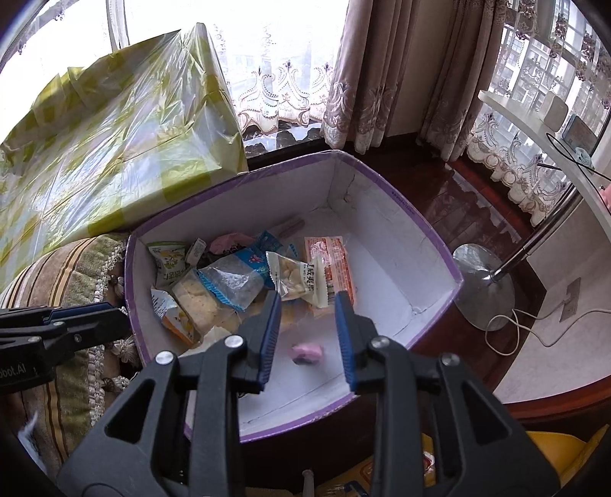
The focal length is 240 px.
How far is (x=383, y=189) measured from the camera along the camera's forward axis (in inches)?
11.20

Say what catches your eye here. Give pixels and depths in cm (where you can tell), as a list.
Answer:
- purple-rimmed white cardboard box [400, 245]: 29.2 cm
- small pink wrapped candy [307, 353]: 26.0 cm
- green checked plastic cloth [115, 134]

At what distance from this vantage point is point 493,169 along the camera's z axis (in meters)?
1.099

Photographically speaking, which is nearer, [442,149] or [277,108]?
[277,108]

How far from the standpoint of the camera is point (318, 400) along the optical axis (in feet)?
0.686

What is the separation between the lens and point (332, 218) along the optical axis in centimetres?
38.4

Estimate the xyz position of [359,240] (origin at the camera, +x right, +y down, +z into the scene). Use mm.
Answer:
(79, 4, 361)

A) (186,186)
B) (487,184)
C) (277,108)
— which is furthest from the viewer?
(487,184)

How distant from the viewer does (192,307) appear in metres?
0.228

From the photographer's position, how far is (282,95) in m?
1.005

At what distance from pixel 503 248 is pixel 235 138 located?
1567mm

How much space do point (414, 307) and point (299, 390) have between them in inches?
7.47

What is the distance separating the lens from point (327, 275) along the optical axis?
273 millimetres

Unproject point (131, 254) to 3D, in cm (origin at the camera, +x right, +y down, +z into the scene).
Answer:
(-19.7, 1.7, 20.6)

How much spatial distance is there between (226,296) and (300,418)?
0.147 meters

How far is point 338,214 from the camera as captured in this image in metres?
0.386

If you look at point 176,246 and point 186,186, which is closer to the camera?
point 186,186

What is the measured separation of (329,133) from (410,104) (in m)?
0.567
